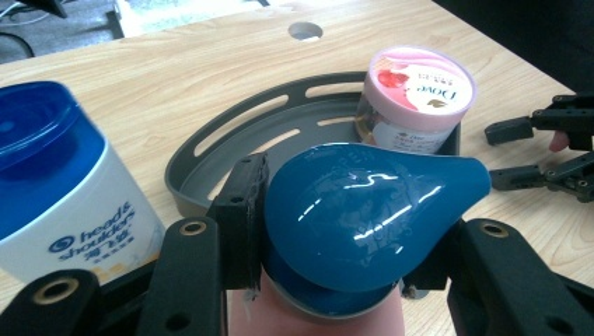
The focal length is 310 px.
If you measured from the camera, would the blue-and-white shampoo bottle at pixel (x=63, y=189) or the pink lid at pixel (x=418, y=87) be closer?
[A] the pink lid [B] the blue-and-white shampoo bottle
[B]

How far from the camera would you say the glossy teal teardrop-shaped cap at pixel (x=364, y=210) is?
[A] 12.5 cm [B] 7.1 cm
[B]

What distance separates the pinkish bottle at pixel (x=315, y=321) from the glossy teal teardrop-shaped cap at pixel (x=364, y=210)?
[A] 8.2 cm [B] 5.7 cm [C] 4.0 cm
[C]

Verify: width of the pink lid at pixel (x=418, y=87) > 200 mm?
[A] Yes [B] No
[B]

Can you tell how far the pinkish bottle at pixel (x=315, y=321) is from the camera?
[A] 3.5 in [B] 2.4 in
[A]

